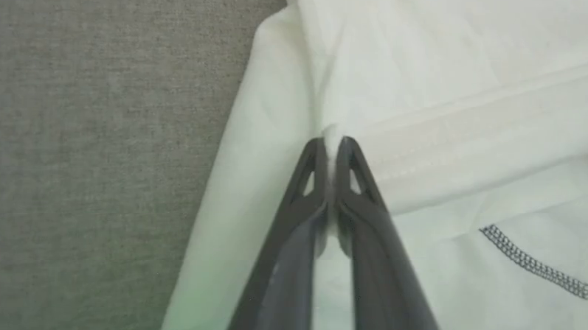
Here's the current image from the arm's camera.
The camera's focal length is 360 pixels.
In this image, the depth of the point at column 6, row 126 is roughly 4.6 in.
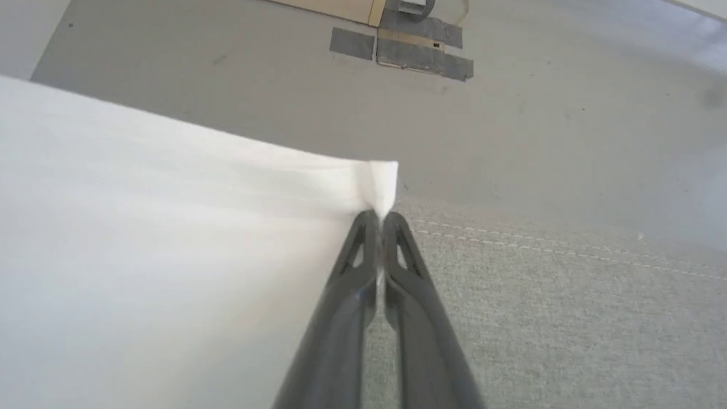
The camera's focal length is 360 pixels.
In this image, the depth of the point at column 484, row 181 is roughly 21.4 in.
